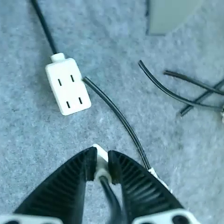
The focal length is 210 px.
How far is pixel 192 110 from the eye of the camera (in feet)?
0.807

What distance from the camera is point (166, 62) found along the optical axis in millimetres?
229

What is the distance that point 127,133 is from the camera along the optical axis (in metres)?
0.233

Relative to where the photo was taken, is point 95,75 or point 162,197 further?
point 95,75

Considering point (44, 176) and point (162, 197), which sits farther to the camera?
point (44, 176)

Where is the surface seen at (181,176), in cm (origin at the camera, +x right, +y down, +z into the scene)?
(8.6, 8.0, 25.9)

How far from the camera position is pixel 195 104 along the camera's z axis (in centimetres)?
24.3

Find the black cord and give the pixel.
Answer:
(108, 198)

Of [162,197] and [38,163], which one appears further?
[38,163]

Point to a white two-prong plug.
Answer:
(99, 152)

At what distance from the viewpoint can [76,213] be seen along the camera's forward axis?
0.082 metres

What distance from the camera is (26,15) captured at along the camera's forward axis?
0.193m

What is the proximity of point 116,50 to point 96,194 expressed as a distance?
0.522 feet

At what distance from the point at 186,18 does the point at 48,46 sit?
147 mm

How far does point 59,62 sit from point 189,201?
0.230 metres

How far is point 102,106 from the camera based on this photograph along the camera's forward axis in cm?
22.2

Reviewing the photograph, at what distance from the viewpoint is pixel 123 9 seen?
0.210 meters

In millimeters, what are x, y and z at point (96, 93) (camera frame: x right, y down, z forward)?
(-16, -20, 218)

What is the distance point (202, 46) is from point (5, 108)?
21.6cm
